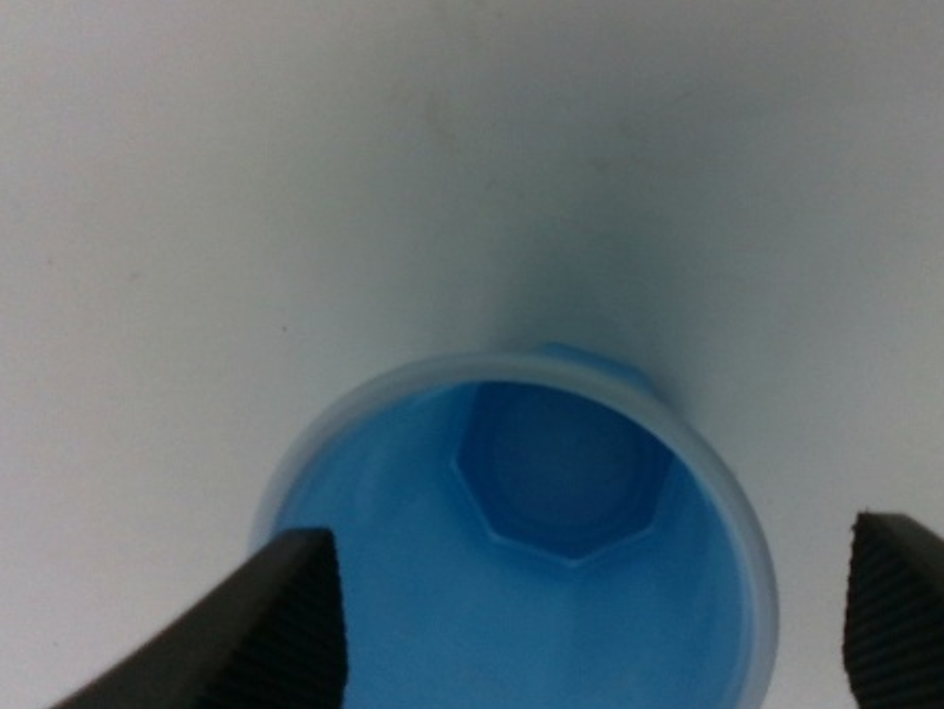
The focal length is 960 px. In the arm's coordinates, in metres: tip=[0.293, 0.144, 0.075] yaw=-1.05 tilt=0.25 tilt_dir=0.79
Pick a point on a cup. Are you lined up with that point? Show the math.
Cup: at (516, 559)
Going straight down, the gripper lands at: (613, 495)
Error right in the image ≈ -0.019 m
Error up in the image ≈ -0.013 m
Image right, in the arm's axes = (cos(yaw), sin(yaw)) = (cos(-1.05), sin(-1.05)) = (0.498, -0.867)
Image up, in the arm's axes = (-sin(yaw), cos(yaw)) = (0.867, 0.498)
Move = error right × image right + error up × image up = -0.019 × (0.498, -0.867) + (-0.013) × (0.867, 0.498) = (-0.021, 0.010) m
Goal = tip + move = (0.293, 0.144) + (-0.021, 0.010) = (0.272, 0.154) m
Length of the move = √((-0.021)² + 0.010²) = 0.023 m
Lined up (within 0.02 m)? 0.023 ≥ 0.02, so no
